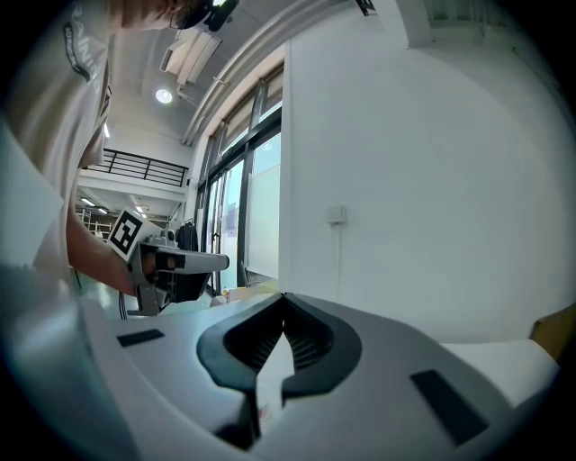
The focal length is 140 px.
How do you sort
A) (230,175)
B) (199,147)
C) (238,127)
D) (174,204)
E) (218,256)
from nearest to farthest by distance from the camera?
(218,256) → (230,175) → (238,127) → (199,147) → (174,204)

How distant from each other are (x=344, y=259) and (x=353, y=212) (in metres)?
0.218

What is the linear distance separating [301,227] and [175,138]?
567.0cm

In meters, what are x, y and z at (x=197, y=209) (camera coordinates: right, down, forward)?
(-2.418, -0.531, 3.238)

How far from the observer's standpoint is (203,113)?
2786 mm

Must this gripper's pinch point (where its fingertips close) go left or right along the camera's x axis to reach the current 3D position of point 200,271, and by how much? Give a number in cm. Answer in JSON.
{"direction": "left", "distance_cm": 11.8}

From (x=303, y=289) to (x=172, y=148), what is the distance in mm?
5771

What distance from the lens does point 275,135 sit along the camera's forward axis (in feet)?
4.887

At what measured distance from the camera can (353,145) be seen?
580mm

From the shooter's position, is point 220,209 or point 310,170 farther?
point 220,209

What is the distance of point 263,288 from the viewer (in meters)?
0.844

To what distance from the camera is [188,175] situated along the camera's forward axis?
11.645ft

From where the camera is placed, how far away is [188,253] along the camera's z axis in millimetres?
165

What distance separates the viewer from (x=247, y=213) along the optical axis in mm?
1679

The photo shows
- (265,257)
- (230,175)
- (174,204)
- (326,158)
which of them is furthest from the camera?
(174,204)

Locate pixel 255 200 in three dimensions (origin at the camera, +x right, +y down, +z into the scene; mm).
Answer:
(-401, -353, 1619)

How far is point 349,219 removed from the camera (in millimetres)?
588

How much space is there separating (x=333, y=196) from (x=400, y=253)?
0.390 metres

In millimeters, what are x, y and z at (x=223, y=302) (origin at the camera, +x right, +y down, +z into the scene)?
(-417, 473, 774)

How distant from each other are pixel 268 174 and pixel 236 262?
3.968ft

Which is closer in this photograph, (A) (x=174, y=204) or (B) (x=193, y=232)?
(B) (x=193, y=232)

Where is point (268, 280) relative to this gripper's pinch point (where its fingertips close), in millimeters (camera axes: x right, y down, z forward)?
(-196, 487, 1266)

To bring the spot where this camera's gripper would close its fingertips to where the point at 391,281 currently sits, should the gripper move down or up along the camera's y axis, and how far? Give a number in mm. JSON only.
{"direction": "down", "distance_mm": 155}

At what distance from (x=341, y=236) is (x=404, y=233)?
10.55 inches

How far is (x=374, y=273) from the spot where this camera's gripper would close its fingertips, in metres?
0.550

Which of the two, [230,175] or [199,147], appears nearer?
[230,175]

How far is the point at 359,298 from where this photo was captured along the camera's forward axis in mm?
522
